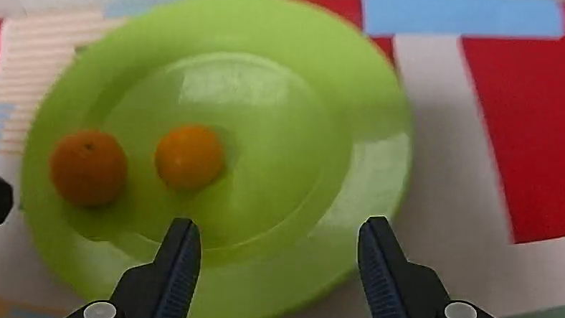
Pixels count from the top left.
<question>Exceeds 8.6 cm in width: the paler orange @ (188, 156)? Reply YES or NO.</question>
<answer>NO</answer>
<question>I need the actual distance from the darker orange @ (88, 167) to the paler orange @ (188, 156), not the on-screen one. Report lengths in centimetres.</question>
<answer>5 cm</answer>
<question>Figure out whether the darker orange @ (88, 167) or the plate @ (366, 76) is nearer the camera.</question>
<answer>The darker orange</answer>
